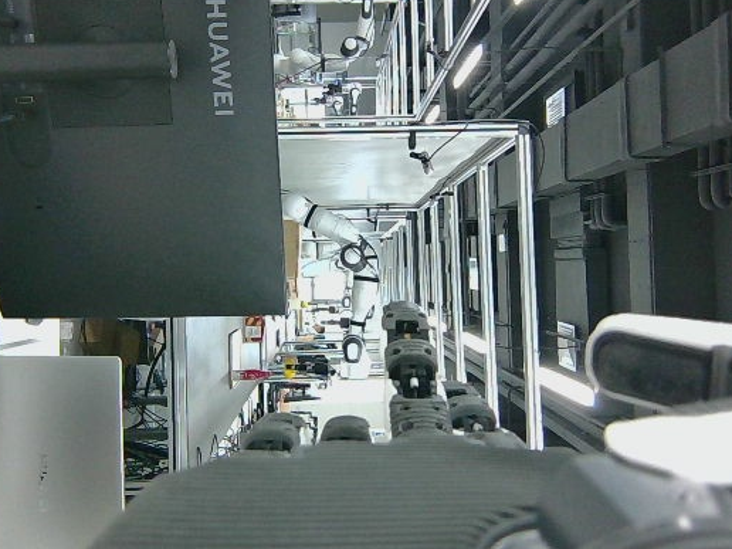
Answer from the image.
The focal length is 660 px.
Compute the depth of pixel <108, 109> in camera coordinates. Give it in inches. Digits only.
24.9
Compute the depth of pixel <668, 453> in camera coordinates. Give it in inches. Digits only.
3.3
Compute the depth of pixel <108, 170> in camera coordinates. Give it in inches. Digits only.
25.7
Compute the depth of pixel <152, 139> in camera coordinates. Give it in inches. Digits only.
25.3
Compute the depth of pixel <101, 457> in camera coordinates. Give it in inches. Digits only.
32.0
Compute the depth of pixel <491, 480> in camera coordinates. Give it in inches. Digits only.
4.0
